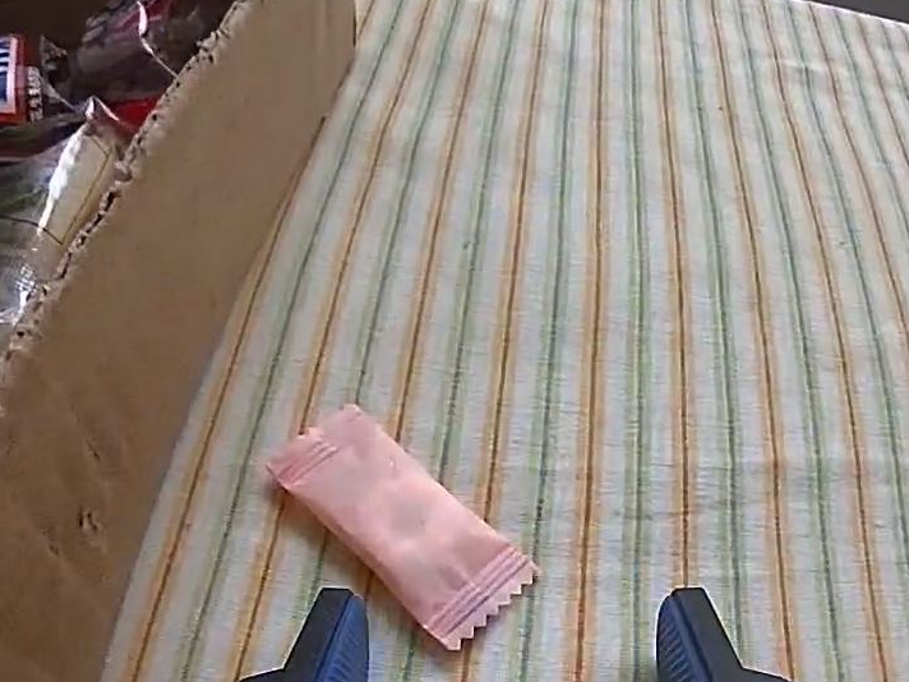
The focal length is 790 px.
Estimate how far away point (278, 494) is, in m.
0.14
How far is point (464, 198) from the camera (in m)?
0.18
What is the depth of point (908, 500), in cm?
14.5
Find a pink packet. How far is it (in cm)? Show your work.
Pixel: (438, 557)
Endpoints: (362, 557), (437, 482)
Apparent span = √((437 - 362)² + (557 - 482)²) = 106 px
True span ≈ 1.9 cm
Depth = focal length × true span / apparent span = 790 × 1.9 / 106 = 14.2 cm
